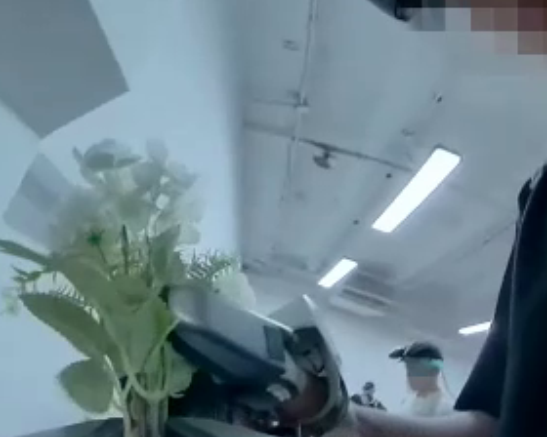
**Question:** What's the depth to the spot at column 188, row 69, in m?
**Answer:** 1.15

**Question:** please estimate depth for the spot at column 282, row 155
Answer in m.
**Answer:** 2.86

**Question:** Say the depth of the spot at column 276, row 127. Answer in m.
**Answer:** 2.56

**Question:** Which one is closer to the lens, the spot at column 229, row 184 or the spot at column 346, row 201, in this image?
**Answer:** spot at column 229, row 184

